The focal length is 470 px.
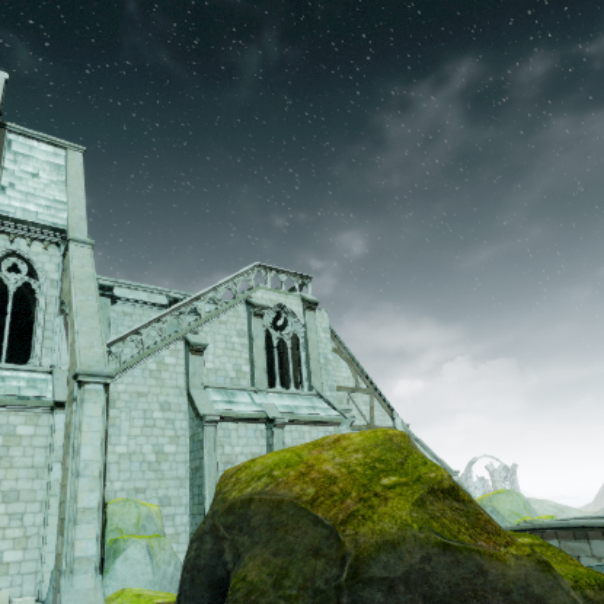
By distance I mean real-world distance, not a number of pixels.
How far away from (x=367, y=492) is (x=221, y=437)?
13.0m

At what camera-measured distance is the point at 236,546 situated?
5.99 metres

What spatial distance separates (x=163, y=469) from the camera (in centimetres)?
1701

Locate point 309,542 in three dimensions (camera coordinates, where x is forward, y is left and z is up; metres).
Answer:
(5.28, -0.08, -2.89)

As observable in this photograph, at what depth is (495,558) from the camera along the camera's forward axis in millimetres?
4626

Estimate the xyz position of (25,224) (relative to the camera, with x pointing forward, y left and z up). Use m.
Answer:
(16.77, 10.08, 2.70)

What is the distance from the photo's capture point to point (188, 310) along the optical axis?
20355 mm

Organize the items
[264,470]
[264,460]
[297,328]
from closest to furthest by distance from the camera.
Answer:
[264,470] → [264,460] → [297,328]

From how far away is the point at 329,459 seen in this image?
23.2 ft

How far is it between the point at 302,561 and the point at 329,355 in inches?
896

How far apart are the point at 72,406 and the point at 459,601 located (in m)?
10.7

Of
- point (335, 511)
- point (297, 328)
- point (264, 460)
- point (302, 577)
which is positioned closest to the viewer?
point (302, 577)

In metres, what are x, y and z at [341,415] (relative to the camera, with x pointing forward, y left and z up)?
(21.64, -1.81, -5.49)

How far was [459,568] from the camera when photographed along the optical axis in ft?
14.8

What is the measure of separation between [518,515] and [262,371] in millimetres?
15286

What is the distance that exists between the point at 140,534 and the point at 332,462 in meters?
8.05

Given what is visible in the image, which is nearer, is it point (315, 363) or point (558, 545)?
point (558, 545)

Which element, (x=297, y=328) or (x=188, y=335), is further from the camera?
(x=297, y=328)

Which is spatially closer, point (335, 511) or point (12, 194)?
point (335, 511)

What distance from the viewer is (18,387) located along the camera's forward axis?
46.2 ft

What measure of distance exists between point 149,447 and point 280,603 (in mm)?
13759

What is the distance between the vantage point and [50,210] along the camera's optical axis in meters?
18.0

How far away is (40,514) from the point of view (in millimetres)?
13024
